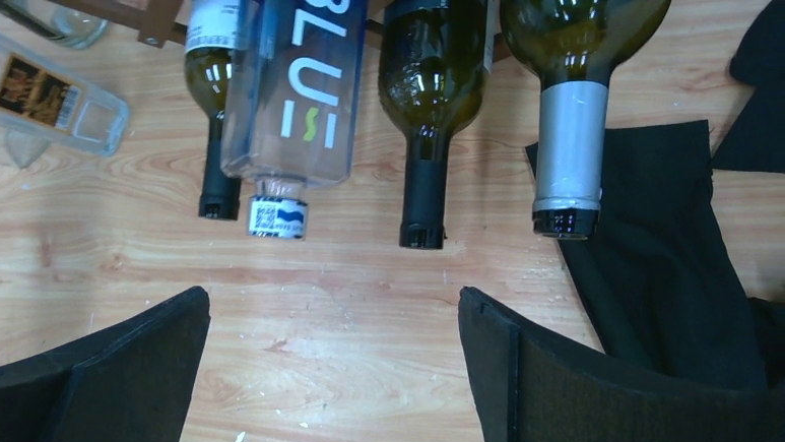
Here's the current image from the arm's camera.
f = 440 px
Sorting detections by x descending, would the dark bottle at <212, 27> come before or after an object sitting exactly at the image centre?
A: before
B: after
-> B
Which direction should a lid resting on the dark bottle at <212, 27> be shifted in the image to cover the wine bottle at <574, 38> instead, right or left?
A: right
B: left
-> A
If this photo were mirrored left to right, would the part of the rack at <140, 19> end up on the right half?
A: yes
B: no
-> A
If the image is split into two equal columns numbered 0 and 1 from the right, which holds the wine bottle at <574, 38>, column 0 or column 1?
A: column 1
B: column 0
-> B
